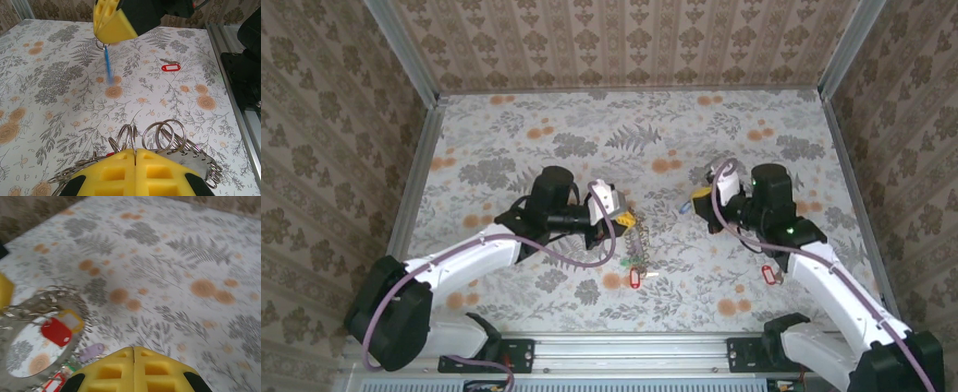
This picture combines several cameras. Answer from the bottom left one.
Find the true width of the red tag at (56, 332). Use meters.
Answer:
about 0.023 m
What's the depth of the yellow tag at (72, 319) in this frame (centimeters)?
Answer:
about 19.8 cm
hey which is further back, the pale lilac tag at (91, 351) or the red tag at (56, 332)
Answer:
the pale lilac tag
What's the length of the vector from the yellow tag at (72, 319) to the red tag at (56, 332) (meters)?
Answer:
about 0.024 m
